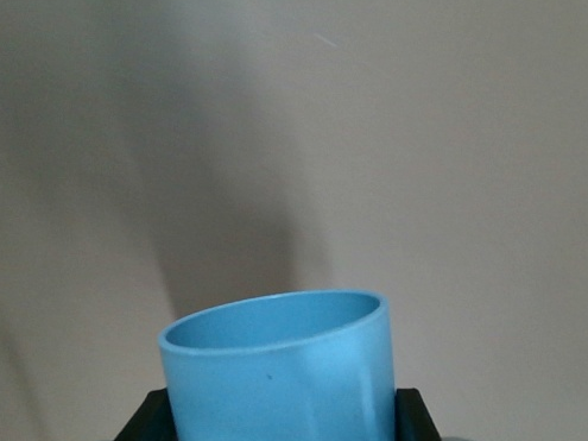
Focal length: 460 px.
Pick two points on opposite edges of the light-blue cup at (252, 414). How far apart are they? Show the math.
Physical size ≈ 6.7 cm
Edges: (174, 421), (394, 404)
Size in the image = √((394 − 174)² + (421 − 404)²) = 221 px
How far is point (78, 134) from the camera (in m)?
0.240
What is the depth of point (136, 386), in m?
0.250
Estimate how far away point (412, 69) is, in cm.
25.8
